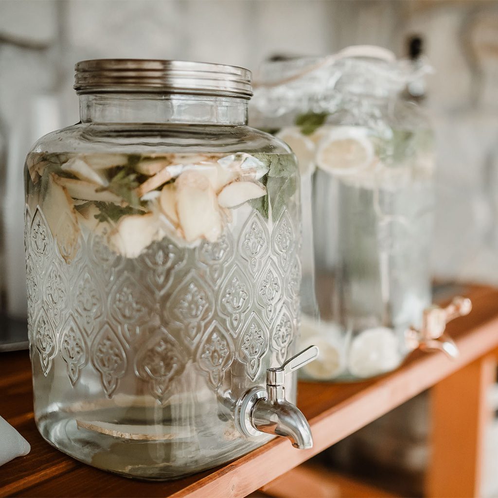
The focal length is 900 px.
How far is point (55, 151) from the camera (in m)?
0.58
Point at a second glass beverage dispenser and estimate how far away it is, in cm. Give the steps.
Pixel: (358, 208)
Endpoints: (336, 57), (386, 370)
Span in pixels = √((386 − 336)² + (370 − 57)²) = 317 px
Real span ≈ 26.8 cm
Distance from the camera = focal length × real span / span in pixels = 900 × 26.8 / 317 = 76.1 cm
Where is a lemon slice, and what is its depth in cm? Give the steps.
Pixel: (326, 348)
Endpoints: (313, 318), (331, 378)
Span in pixels = √((331 − 313)² + (378 − 318)²) = 63 px
Real span ≈ 5.2 cm
Distance from the camera = focal length × real span / span in pixels = 900 × 5.2 / 63 = 74.3 cm
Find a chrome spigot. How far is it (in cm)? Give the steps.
Pixel: (275, 405)
Endpoints: (266, 432), (311, 346)
Span in pixels = √((311 − 266)² + (432 − 346)²) = 97 px
Real span ≈ 6.3 cm
Distance from the camera = focal length × real span / span in pixels = 900 × 6.3 / 97 = 58.5 cm
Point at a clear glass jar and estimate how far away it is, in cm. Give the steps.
Pixel: (159, 269)
Endpoints: (147, 478), (171, 62)
Span in pixels = √((171 − 147)² + (478 − 62)²) = 417 px
Real span ≈ 26.1 cm
Distance from the camera = focal length × real span / span in pixels = 900 × 26.1 / 417 = 56.3 cm
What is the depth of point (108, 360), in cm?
55.8
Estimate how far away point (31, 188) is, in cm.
59.8
